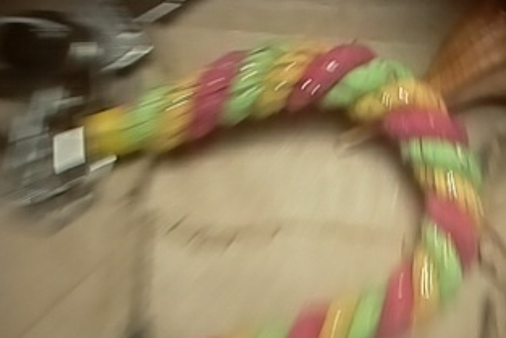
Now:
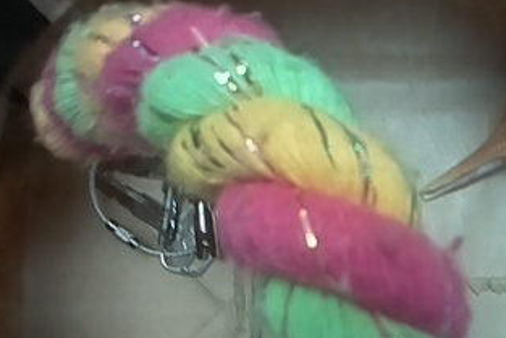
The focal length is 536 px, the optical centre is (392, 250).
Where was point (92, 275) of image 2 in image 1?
out of view
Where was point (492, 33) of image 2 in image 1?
out of view
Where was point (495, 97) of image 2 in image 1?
[438, 29]
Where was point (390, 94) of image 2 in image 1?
[315, 17]
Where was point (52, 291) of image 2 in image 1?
out of view
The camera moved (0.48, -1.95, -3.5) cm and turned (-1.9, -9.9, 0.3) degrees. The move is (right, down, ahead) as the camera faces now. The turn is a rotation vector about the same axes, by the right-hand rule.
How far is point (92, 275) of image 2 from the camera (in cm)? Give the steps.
Same point in image 1: out of view, so can't triangulate
Estimated depth ≈ 19.2 cm
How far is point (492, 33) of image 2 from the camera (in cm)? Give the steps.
Same point in image 1: out of view, so can't triangulate
Estimated depth ≈ 18.5 cm
